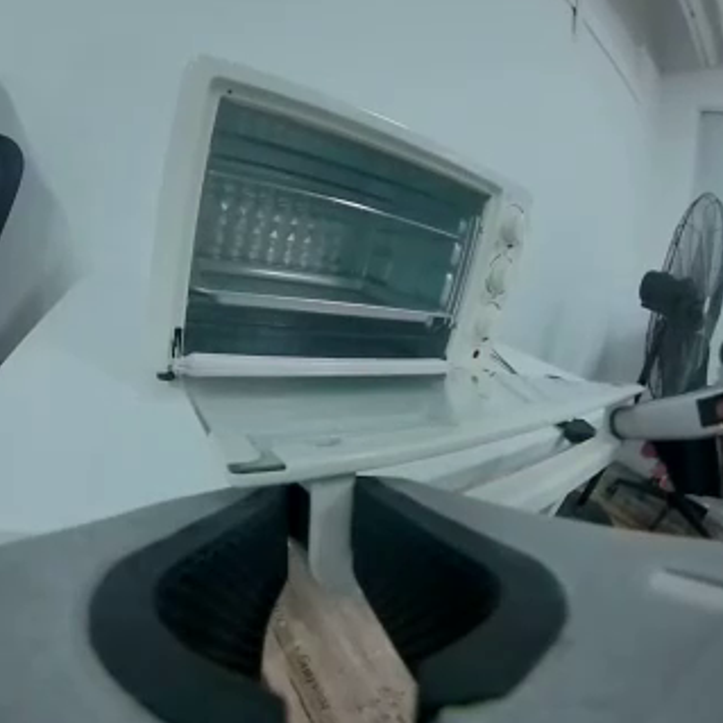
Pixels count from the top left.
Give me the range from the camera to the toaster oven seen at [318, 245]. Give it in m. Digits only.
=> 0.551
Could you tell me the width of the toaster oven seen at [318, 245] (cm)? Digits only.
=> 24.9
